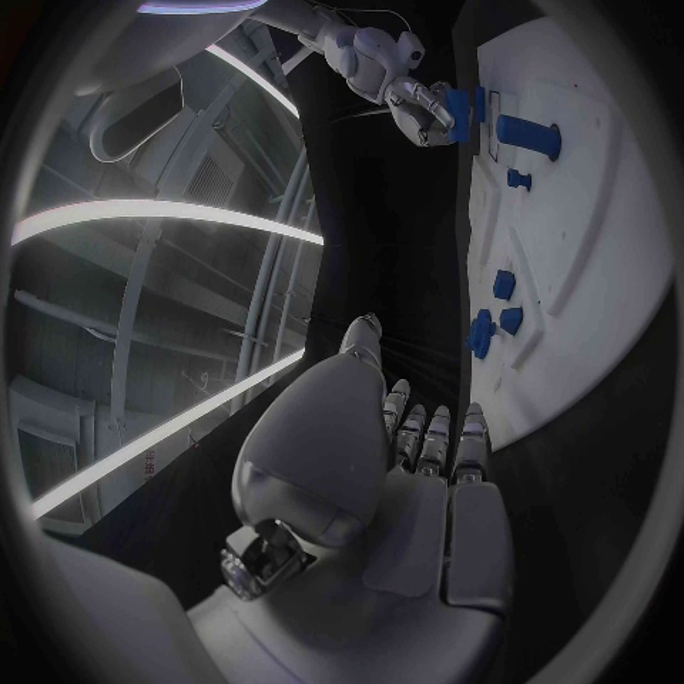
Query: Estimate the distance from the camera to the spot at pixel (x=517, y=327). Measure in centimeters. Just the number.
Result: 10.5
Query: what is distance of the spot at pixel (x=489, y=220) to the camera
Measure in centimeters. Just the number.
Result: 16.7
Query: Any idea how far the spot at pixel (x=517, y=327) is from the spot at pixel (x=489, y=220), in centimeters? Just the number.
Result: 12.5
